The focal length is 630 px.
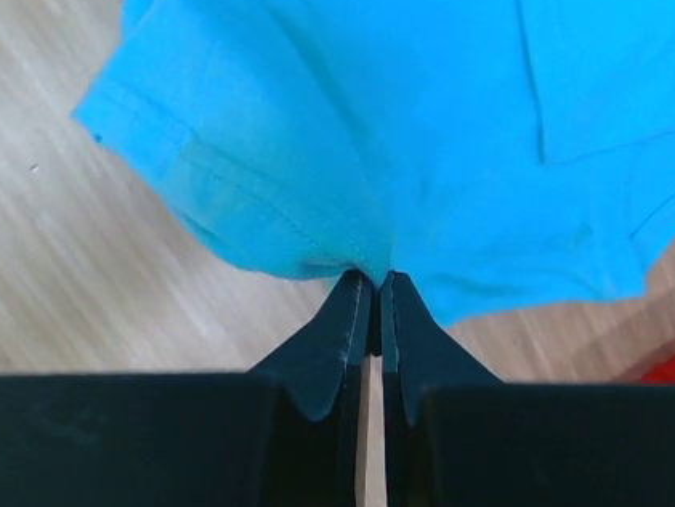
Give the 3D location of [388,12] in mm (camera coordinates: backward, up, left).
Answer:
(-255, 101, -21)

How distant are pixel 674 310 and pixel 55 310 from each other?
303mm

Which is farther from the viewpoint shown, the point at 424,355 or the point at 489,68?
the point at 489,68

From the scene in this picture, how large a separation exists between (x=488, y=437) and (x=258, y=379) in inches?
0.53

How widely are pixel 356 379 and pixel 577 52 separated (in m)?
0.240

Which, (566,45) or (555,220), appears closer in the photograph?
(566,45)

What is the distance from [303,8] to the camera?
24.3 centimetres

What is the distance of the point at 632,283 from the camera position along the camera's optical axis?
30.8 centimetres

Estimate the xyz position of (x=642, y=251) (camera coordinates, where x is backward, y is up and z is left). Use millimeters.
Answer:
(-309, 1, -156)

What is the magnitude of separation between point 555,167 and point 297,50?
133mm

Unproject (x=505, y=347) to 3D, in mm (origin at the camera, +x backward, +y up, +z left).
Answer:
(-314, -47, -85)

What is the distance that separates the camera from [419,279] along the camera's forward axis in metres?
0.291

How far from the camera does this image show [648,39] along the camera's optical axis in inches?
10.78

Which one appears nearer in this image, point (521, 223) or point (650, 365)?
point (521, 223)

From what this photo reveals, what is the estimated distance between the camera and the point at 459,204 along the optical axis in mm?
284

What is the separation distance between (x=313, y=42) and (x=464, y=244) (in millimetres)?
114

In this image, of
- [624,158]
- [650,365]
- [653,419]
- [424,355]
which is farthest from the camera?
[650,365]

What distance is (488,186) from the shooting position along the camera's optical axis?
0.932 feet

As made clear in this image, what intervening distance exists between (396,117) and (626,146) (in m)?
0.115

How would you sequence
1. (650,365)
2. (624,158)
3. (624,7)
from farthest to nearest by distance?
(650,365)
(624,158)
(624,7)

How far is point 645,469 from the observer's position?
0.102ft

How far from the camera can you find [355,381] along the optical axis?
0.084 m

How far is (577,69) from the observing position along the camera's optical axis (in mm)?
272
